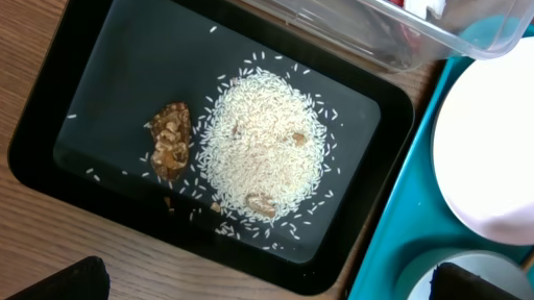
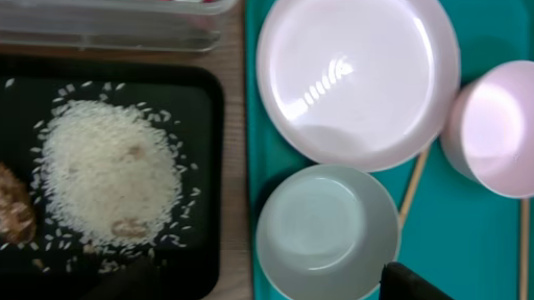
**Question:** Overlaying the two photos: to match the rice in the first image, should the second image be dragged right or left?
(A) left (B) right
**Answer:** B

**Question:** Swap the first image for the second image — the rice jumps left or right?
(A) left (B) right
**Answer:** A

